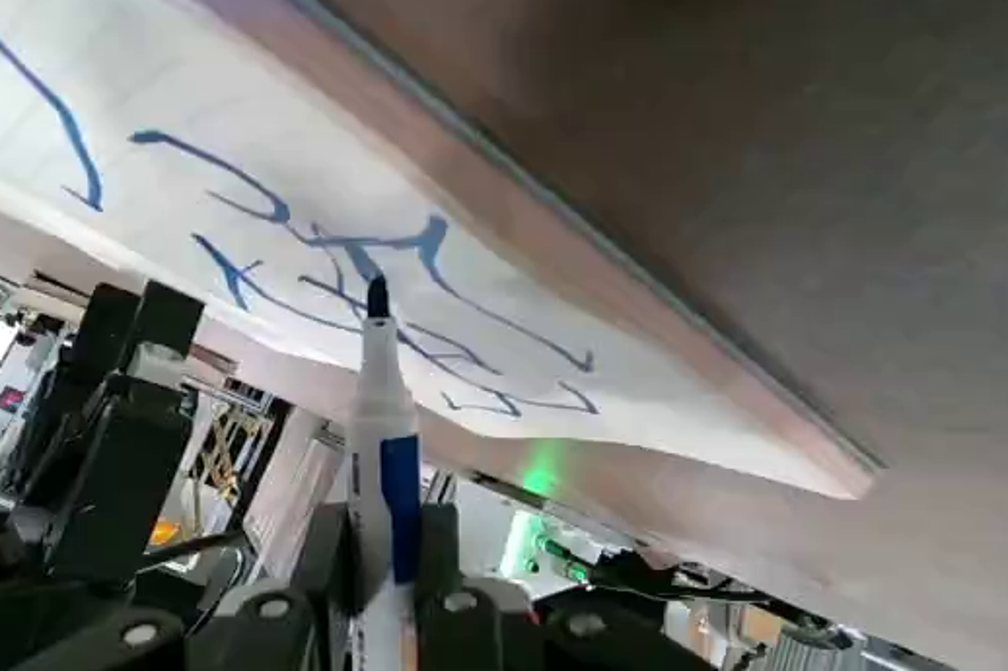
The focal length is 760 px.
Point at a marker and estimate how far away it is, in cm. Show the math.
Position in the image: (384, 456)
Endpoints: (349, 504), (419, 504)
Apparent span = 419 - 349 = 70 px
Real span ≈ 1.3 cm
Depth = focal length * real span / apparent span = 760 * 1.3 / 70 = 14.1 cm
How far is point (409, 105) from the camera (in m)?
0.082
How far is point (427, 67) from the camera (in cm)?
7.9
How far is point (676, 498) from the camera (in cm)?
34.5
